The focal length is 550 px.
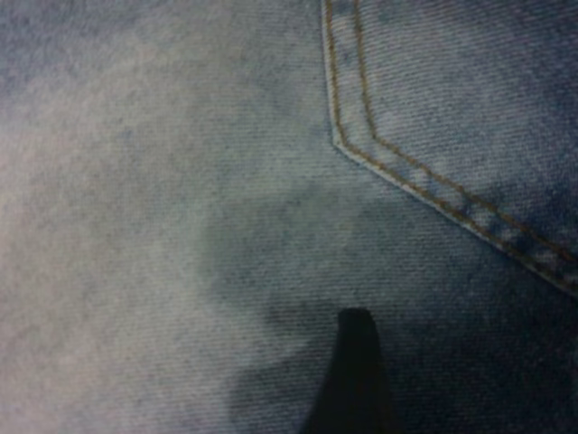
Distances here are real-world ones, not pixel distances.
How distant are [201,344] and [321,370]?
0.03m

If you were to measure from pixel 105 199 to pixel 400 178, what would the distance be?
7.0 cm

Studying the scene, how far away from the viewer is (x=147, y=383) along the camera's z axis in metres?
0.12

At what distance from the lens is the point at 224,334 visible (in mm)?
124

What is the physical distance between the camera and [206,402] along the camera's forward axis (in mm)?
121

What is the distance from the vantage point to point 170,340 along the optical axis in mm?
124

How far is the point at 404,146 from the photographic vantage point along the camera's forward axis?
0.418 ft

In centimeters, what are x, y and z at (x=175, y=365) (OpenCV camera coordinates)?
(-2.7, 3.2, 12.3)

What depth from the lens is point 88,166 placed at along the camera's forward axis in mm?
135

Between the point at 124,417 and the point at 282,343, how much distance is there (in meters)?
0.04

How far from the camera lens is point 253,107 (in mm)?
137

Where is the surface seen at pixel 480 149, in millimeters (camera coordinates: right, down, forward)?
(42, -16, 125)

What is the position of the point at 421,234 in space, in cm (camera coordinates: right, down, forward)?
(2.9, 0.3, 12.8)

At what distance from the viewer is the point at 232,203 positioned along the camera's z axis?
0.13 m

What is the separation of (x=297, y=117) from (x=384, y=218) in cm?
3.3

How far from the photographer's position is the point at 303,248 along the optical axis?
0.422ft

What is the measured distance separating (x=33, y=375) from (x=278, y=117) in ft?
0.27

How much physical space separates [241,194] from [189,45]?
0.04 metres
